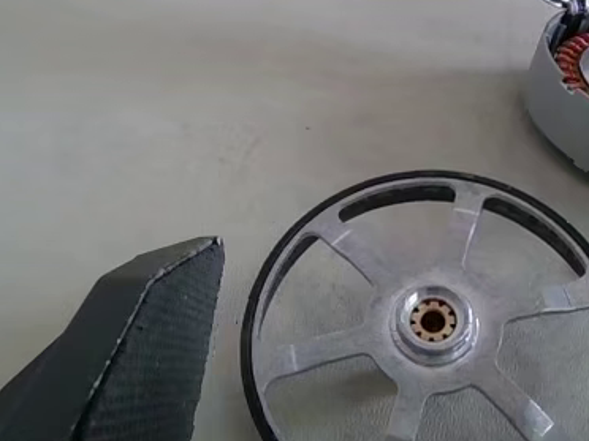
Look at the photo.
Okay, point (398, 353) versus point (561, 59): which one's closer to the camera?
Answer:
point (398, 353)
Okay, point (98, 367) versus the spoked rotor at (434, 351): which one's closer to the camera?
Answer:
point (98, 367)
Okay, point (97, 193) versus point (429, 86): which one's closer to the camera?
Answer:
point (97, 193)
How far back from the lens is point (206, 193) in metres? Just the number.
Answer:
0.186
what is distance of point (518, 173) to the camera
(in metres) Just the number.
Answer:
0.210
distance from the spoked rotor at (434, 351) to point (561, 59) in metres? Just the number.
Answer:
0.147
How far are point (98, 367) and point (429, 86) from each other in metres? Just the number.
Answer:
0.201
